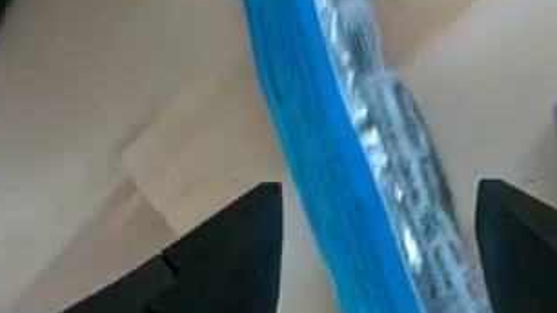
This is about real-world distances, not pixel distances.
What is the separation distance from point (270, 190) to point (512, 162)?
2.95 inches

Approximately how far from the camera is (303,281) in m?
0.16

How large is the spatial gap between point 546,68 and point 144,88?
114 mm

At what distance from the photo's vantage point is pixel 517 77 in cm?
15.0

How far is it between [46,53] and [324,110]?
0.327 ft

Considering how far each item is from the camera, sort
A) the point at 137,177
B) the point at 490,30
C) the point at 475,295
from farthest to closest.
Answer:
the point at 137,177, the point at 490,30, the point at 475,295

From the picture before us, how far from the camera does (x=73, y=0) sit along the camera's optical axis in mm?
190

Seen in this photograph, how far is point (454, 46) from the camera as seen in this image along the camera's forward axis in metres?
0.16

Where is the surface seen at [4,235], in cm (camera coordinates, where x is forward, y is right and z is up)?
(18.3, -8.0, -2.3)

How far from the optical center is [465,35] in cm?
15.5

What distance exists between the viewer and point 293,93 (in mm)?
145

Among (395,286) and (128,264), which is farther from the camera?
(128,264)

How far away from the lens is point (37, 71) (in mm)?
189

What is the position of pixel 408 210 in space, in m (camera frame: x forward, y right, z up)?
(0.130, 0.029, -0.012)

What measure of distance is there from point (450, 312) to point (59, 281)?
0.361ft

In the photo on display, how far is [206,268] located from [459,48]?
0.358 ft

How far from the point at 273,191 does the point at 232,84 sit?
7.3cm

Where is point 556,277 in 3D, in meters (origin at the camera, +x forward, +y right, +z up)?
(0.073, 0.035, -0.015)

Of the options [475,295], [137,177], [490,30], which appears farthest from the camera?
[137,177]

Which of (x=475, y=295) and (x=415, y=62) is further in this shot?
(x=415, y=62)

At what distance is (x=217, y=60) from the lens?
0.17 m

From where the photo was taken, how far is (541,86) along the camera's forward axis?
14.8 centimetres

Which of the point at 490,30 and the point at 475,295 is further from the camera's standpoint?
the point at 490,30
